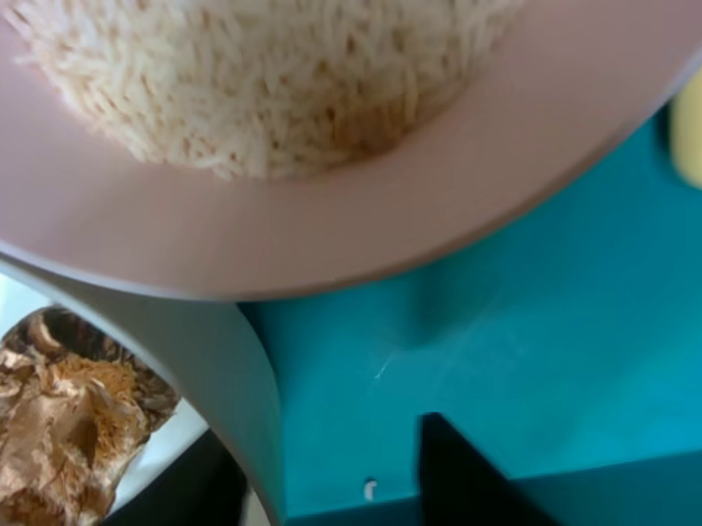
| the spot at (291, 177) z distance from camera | 7.7 centimeters. |
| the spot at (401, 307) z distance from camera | 10.9 centimeters. |
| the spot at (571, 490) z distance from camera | 12.2 centimeters. |
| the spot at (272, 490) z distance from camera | 8.5 centimeters. |
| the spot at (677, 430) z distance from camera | 11.6 centimeters. |
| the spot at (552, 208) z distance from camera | 9.8 centimeters. |
